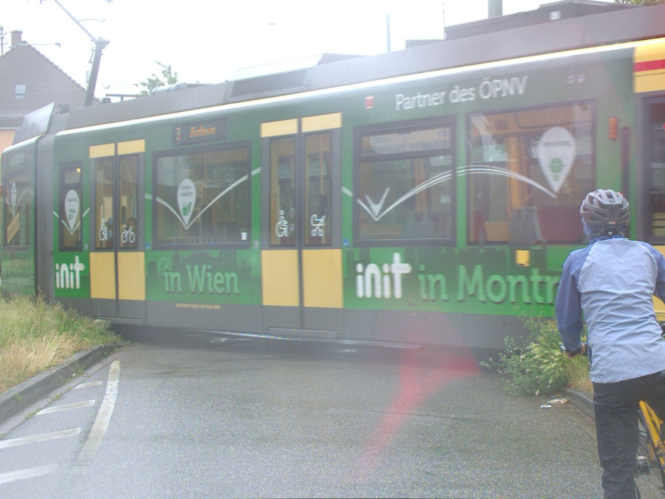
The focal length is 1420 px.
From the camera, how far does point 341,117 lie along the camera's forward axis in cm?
1543

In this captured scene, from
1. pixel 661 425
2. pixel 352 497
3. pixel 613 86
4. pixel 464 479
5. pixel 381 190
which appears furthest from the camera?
pixel 381 190

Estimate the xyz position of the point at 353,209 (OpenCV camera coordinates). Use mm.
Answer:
(218, -418, 15005)

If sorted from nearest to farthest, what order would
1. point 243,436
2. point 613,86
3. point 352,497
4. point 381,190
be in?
point 352,497, point 243,436, point 613,86, point 381,190

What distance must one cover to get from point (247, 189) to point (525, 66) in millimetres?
4759

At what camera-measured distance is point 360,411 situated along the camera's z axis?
11553 mm

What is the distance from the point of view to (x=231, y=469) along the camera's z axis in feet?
28.9

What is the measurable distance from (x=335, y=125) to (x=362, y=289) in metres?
1.86

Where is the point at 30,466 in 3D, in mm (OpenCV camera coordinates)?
(-1867, 1333, 8845)

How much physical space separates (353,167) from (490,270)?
2391mm

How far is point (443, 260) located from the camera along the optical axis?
1400 cm

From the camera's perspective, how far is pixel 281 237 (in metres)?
16.3

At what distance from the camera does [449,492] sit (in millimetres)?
8061

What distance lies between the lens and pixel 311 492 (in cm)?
803

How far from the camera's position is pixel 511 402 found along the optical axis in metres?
11.8

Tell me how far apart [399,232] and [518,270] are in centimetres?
169

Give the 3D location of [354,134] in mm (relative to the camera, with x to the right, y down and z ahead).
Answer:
(235, -1216, 15148)

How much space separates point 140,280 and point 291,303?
138 inches

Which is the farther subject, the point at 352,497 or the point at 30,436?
the point at 30,436

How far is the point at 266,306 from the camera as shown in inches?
656

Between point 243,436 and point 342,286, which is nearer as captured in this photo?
point 243,436

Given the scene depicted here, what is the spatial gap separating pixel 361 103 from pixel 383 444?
6008mm

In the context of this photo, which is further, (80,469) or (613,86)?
(613,86)
